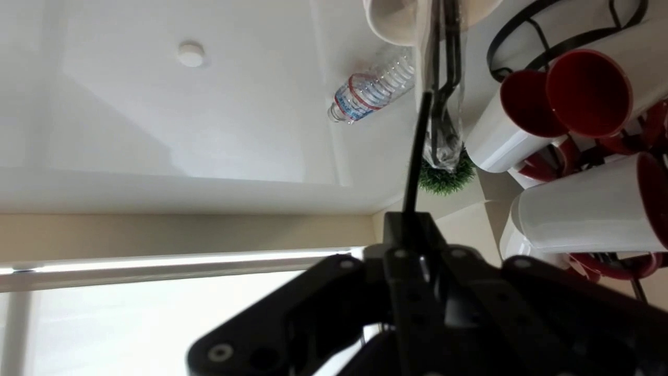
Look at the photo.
Distance, pixel (651, 129) to pixel (266, 28), in cm? A rough figure will do. Just the number. 40
From the camera's point of view, is pixel (497, 157) more than 98 centimetres away? No.
Estimate the camera's range to pixel (67, 57). [cm] A rough figure will do. Just the number. 43
Farther one, pixel (651, 129) or pixel (263, 81)? pixel (263, 81)
Any idea how far pixel (263, 81) is from pixel (580, 263), in cm? A rough figure will do. Just the number. 44
How far off is pixel (495, 113) from pixel (497, 157), in cm? A rough figure will do. Just the number. 6
